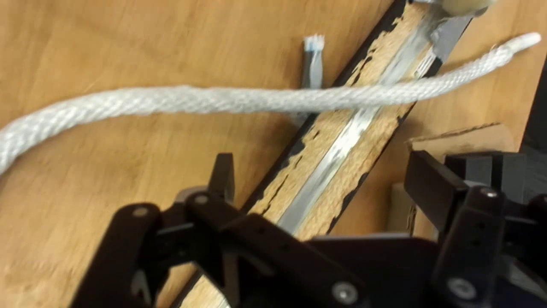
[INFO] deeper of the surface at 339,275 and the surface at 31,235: the surface at 31,235
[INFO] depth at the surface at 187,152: 23 centimeters
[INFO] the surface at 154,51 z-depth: 22 centimeters
